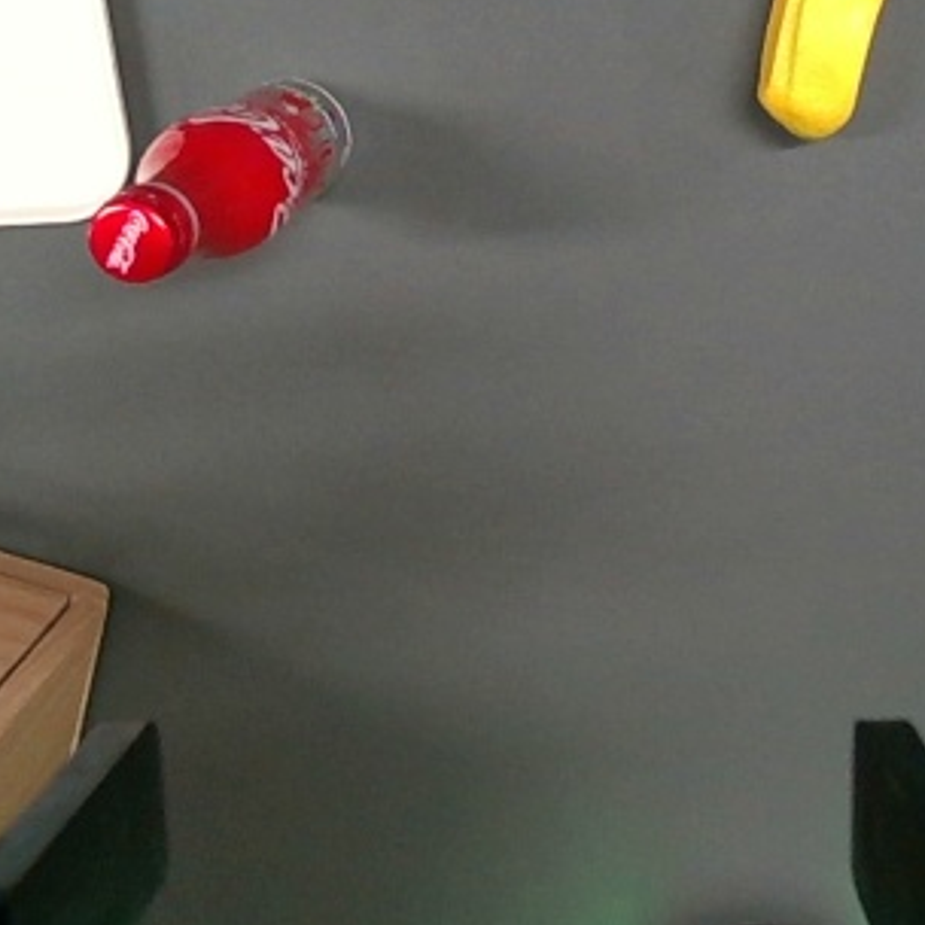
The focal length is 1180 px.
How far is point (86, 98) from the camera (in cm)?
51.5
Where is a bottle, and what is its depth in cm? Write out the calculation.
Position in the image: (226, 174)
Endpoints: (186, 120), (250, 248)
Apparent size = sqrt((250 - 186)^2 + (248 - 120)^2) = 143 px
Physical size ≈ 4.9 cm
Distance from the camera = focal length * physical size / apparent size = 1180 * 4.9 / 143 = 40.4 cm
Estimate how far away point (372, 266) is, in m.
0.537
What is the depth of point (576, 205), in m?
0.525
